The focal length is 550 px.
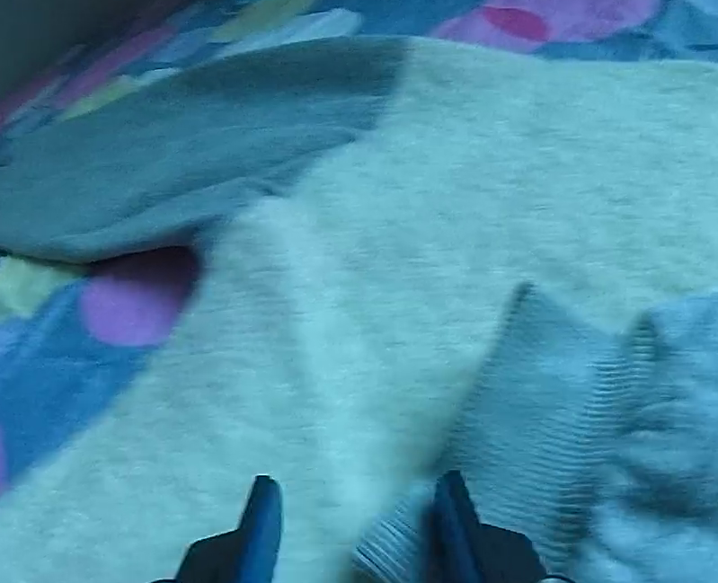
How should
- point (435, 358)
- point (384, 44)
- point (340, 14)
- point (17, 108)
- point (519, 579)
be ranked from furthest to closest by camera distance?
point (17, 108) > point (340, 14) > point (384, 44) > point (435, 358) > point (519, 579)

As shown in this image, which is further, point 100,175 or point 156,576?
point 100,175

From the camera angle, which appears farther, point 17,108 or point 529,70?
point 17,108

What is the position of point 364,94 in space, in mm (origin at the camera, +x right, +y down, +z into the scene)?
(3, -100, 269)

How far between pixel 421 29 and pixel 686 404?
0.975ft

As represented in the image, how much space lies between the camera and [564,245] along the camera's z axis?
6.41 inches

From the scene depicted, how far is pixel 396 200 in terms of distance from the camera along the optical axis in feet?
0.64

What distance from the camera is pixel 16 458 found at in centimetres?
17.2

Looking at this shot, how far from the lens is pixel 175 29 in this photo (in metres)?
0.53

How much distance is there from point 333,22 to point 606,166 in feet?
0.89

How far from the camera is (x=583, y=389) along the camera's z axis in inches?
4.39

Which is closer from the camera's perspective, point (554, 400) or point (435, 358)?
point (554, 400)

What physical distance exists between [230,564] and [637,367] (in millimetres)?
91

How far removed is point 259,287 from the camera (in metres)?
0.17

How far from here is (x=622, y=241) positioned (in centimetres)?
15.8

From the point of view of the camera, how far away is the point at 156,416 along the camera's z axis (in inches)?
6.12

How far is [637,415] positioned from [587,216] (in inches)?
3.40

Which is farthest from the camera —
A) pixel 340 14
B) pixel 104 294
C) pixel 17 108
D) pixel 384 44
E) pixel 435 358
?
pixel 17 108

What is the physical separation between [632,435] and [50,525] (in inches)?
6.19

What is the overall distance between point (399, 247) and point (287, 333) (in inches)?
1.81

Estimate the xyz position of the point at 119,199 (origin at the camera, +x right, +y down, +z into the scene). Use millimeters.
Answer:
(-127, -51, 273)

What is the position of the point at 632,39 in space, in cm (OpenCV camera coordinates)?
(14.8, -14.3, 25.6)

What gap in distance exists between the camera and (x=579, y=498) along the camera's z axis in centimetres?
9.7
